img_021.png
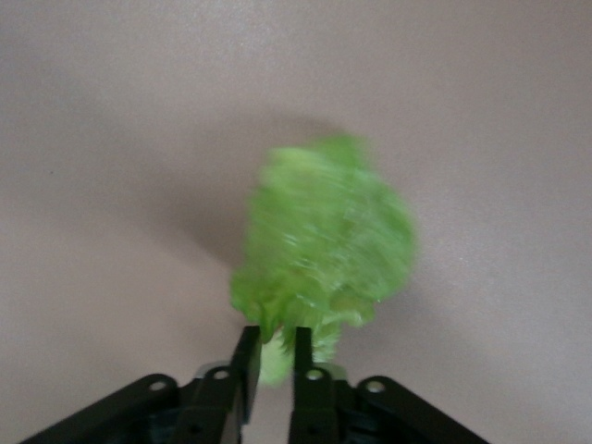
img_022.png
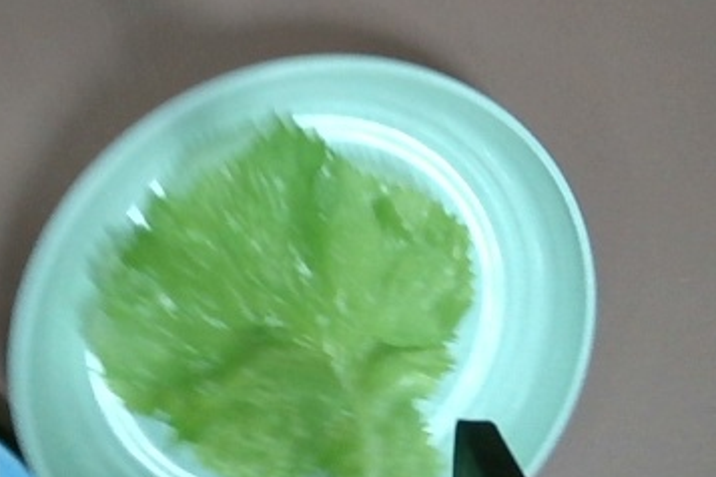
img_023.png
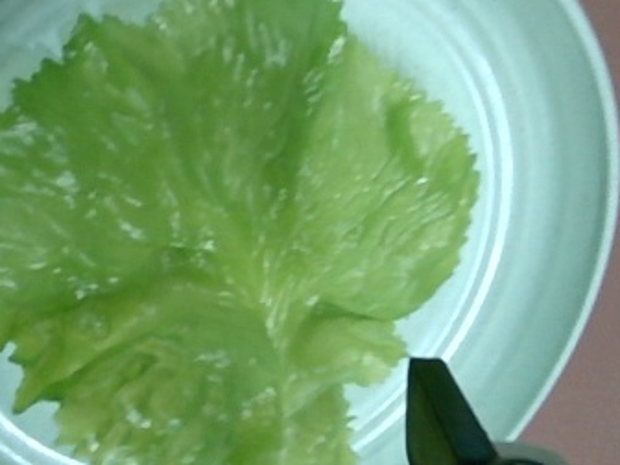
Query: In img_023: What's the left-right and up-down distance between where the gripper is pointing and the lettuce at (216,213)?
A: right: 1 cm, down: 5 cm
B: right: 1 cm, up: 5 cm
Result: B: right: 1 cm, up: 5 cm
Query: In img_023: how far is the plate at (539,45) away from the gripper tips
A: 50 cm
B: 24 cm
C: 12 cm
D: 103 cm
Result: C: 12 cm
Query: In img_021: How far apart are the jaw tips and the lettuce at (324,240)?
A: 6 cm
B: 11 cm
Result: A: 6 cm
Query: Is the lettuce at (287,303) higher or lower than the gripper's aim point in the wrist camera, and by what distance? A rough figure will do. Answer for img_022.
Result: Up: 1 cm
